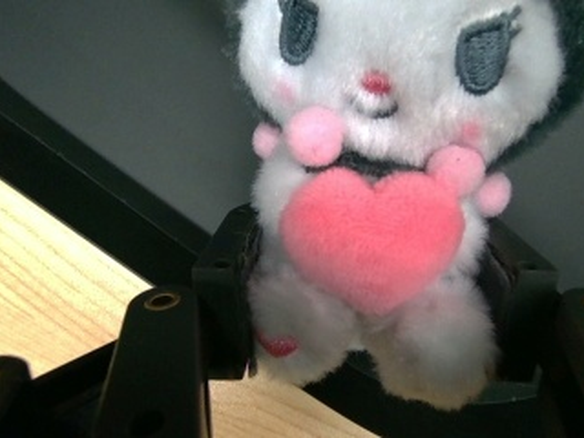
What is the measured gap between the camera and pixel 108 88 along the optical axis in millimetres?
126

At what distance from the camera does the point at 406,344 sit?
6.3 cm

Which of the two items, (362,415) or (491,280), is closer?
(491,280)

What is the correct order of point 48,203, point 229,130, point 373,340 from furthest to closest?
point 229,130 > point 48,203 > point 373,340

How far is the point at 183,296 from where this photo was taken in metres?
0.072

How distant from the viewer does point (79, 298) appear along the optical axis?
136 mm

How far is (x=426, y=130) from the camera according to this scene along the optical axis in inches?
2.50

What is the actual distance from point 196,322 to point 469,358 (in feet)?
0.146

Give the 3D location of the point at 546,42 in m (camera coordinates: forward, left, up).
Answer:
(0.057, -0.039, 0.027)

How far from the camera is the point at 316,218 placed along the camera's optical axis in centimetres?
6.2

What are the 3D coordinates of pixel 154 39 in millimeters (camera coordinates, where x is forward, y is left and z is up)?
(123, 41, 55)

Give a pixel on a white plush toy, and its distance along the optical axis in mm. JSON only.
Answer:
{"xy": [367, 183], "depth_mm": 65}

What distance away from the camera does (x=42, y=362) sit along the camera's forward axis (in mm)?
139

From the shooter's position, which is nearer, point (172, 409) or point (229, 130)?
point (172, 409)

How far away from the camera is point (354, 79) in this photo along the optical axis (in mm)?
62

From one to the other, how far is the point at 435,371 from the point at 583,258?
0.315ft

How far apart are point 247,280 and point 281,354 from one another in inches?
0.64
